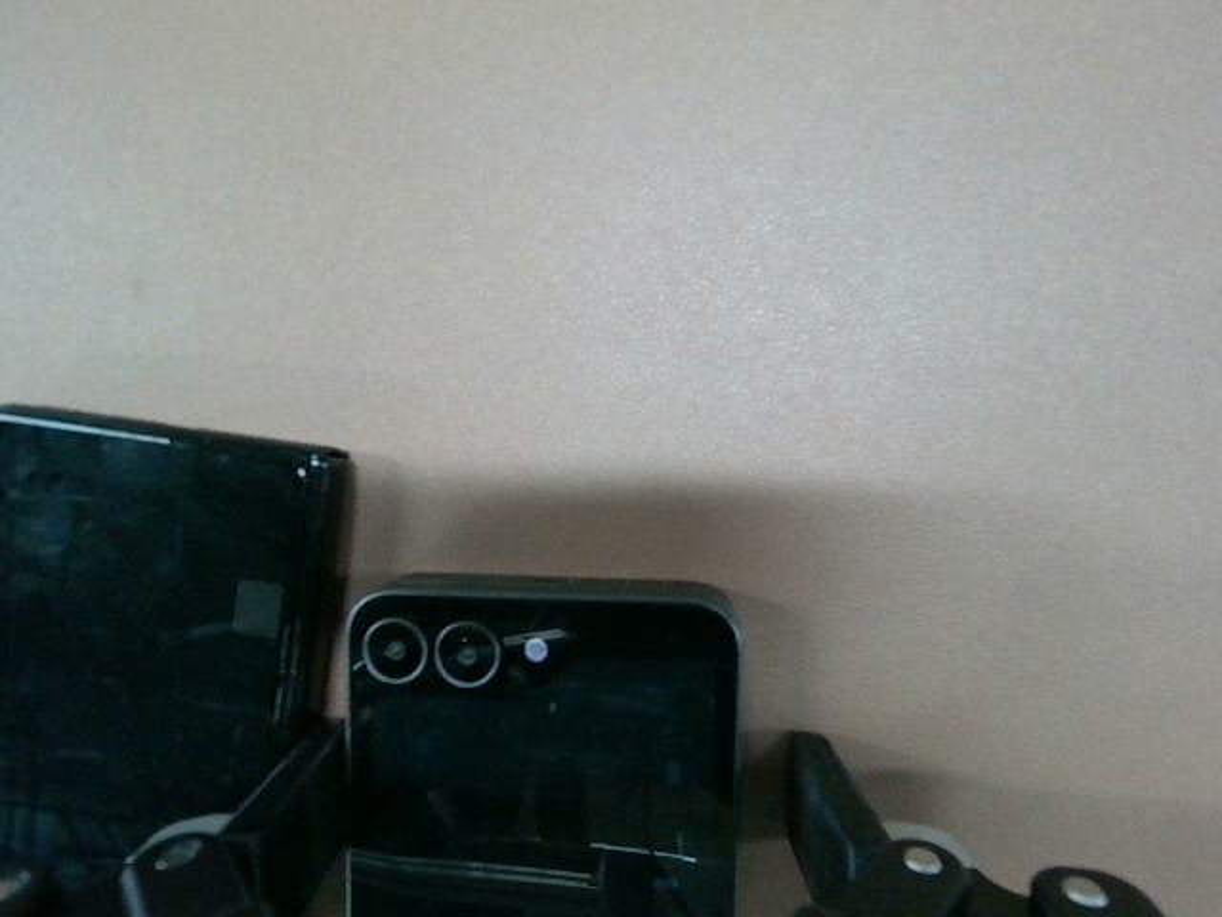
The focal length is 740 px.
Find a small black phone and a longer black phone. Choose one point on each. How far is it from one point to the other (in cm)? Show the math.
Small black phone: pixel (545, 755), depth: about 12.8 cm
Longer black phone: pixel (155, 633), depth: about 13.9 cm
Difference in the image plane: about 7.7 cm
Depth difference = 13.9 - 12.8 = 1.1 cm
Distance = sqrt(difference in the image plane^2 + depth difference^2) = sqrt(7.7^2 + 1.1^2) = 7.8 cm
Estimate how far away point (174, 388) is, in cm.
14.8
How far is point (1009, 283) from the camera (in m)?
0.133
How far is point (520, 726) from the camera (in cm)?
12.8
